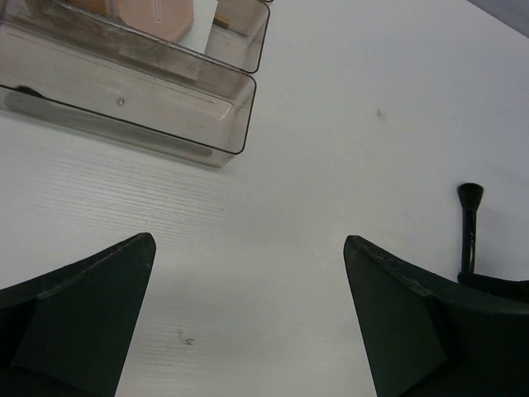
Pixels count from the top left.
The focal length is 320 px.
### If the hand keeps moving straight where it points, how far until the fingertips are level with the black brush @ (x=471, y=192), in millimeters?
Approximately 220 millimetres

